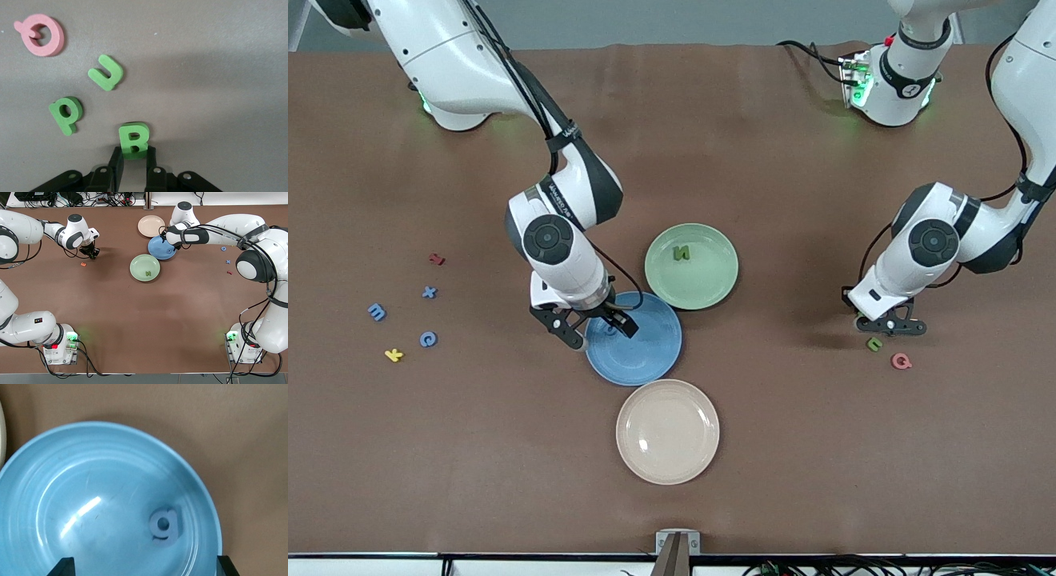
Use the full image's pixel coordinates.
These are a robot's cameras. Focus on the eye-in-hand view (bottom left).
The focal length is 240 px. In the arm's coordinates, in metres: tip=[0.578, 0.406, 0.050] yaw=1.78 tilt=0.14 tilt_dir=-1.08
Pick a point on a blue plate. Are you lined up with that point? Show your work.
Blue plate: at (74, 490)
Going straight down, the gripper lands at: (155, 535)
Error right in the image ≈ -0.074 m
Error up in the image ≈ 0.036 m
Image right, in the arm's axes = (cos(yaw), sin(yaw)) = (cos(1.78), sin(1.78)) = (-0.208, 0.978)
Image up, in the arm's axes = (-sin(yaw), cos(yaw)) = (-0.978, -0.208)
Move = error right · image right + error up · image up = -0.074 · (-0.208, 0.978) + 0.036 · (-0.978, -0.208) = (-0.020, -0.080) m
New position = tip + move = (0.578, 0.406) + (-0.020, -0.080) = (0.558, 0.326) m
Distance to move = √((-0.020)² + (-0.080)²) = 0.082 m
Lined up (within 0.02 m)? 0.082 ≥ 0.02, so no
